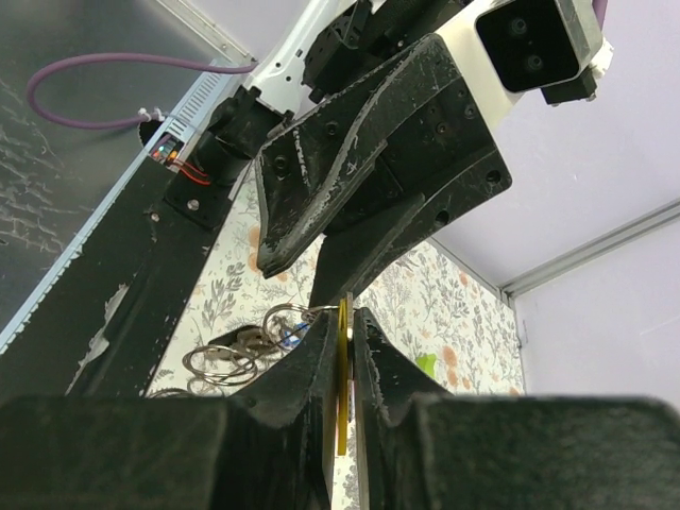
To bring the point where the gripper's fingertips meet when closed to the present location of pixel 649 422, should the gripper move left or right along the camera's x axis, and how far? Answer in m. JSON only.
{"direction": "right", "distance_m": 0.021}

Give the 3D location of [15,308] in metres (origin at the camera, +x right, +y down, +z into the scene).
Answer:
(-0.284, 0.047, 0.403)

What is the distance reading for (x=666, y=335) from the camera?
2.650ft

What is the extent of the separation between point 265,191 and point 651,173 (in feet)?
3.07

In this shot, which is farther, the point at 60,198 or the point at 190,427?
the point at 60,198

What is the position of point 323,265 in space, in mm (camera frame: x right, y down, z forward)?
(-8, 5, 219)

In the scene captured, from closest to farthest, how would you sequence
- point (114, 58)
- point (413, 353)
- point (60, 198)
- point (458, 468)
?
1. point (458, 468)
2. point (60, 198)
3. point (114, 58)
4. point (413, 353)

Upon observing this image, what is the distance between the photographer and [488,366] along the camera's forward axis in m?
0.89

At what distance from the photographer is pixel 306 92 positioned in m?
0.53

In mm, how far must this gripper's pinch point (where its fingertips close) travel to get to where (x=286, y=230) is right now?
47

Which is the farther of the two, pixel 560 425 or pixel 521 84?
pixel 521 84

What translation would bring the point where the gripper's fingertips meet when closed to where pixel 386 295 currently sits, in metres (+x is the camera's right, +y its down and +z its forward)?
(0.076, 0.049, 0.623)

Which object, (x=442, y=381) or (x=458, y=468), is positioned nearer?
(x=458, y=468)

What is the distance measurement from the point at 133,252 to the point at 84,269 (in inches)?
2.18

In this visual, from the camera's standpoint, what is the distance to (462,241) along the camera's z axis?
107.8 cm

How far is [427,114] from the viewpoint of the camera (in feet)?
0.72

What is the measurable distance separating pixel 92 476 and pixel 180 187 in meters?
0.59

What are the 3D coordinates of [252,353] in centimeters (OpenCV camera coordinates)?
(-10.3, 11.5, 54.0)

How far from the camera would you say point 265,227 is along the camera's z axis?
0.19 m

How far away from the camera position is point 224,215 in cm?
61.4

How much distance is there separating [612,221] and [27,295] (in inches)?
40.81

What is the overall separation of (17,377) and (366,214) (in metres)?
0.34

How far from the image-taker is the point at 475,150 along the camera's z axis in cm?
22.3

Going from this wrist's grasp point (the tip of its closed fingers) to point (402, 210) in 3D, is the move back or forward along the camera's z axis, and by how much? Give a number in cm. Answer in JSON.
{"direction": "forward", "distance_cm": 6.4}

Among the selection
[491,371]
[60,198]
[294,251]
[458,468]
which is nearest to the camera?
[458,468]

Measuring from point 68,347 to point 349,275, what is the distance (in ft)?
1.13

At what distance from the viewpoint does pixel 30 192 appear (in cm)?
45.8
